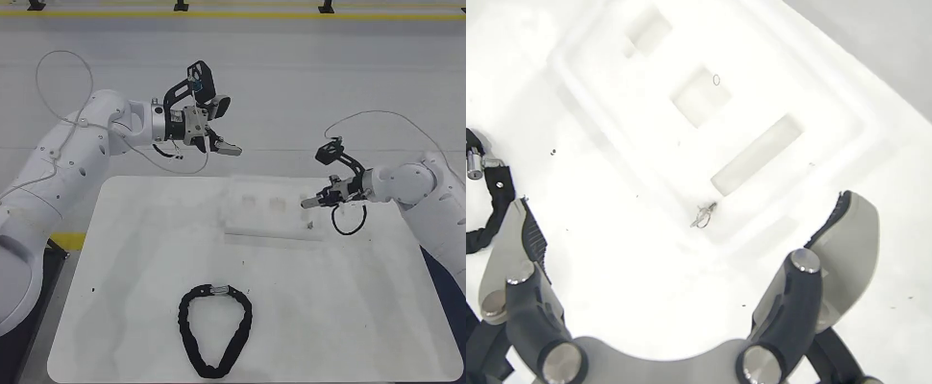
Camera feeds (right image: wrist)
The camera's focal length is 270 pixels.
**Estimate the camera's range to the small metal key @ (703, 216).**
0.269 meters.

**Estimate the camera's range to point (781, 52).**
0.251 meters.

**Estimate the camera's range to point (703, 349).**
0.316 meters.

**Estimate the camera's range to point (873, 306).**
0.281 meters.

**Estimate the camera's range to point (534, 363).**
0.059 meters.

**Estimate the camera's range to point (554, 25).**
0.323 meters.

